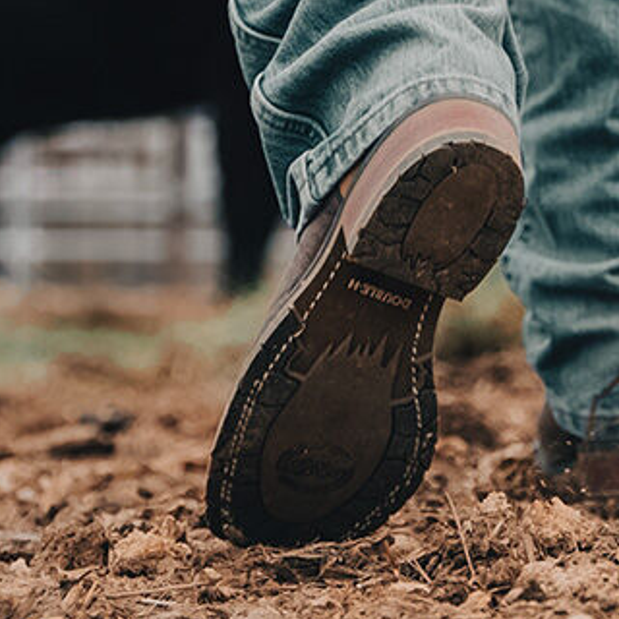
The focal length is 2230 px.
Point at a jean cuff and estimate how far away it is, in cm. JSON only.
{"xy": [370, 130], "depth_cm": 139.1}
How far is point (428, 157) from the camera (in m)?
1.353
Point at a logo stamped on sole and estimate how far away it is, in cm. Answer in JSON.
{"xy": [316, 467], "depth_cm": 146.1}
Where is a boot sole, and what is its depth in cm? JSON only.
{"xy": [358, 353], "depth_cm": 142.7}
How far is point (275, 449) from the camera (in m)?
1.440
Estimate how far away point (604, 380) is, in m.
1.692
